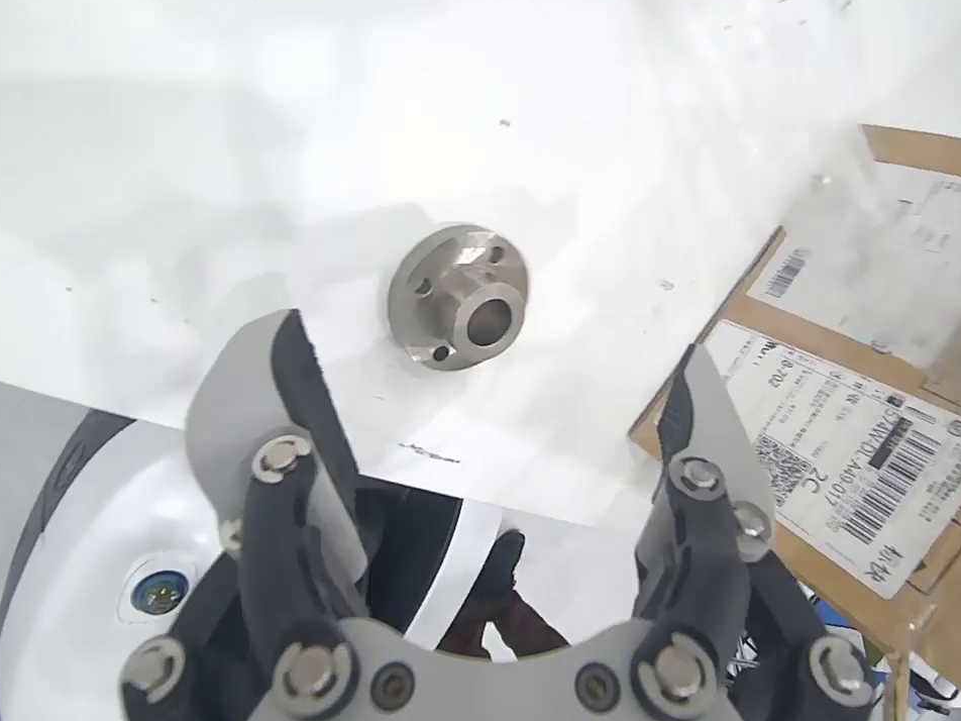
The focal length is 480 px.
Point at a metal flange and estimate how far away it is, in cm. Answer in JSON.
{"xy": [456, 312], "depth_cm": 15.9}
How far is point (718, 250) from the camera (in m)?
0.267
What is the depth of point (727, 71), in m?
0.211
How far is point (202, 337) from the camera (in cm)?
14.4
